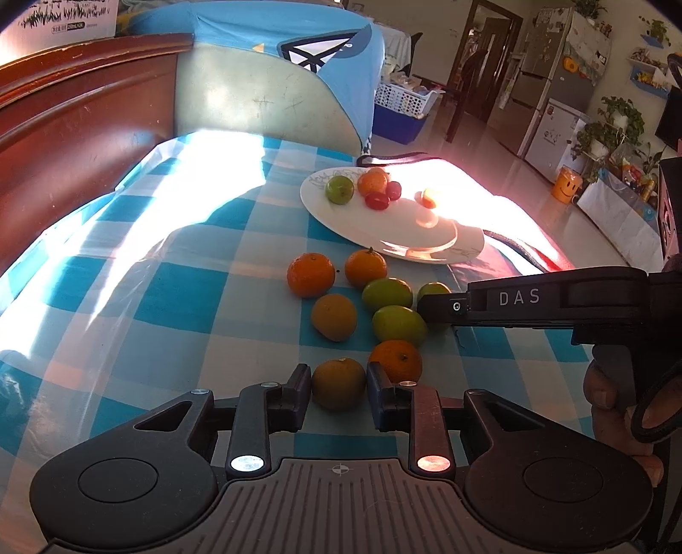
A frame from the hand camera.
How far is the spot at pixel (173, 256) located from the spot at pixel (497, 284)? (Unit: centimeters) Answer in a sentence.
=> The 3D distance between the spot at pixel (173, 256) and the spot at pixel (497, 284) comes to 22.4 cm.
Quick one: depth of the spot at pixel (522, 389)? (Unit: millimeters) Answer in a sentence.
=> The spot at pixel (522, 389) is at a depth of 202 mm.
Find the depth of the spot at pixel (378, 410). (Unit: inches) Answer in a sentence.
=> The z-distance from the camera to the spot at pixel (378, 410) is 4.0 in.
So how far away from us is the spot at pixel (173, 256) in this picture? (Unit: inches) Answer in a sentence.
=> Seen from the camera, the spot at pixel (173, 256) lies at a depth of 8.8 in.
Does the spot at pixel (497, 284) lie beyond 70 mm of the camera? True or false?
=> True.
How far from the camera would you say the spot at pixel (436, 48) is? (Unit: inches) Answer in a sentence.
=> From where the picture was taken, the spot at pixel (436, 48) is about 131.6 in away.
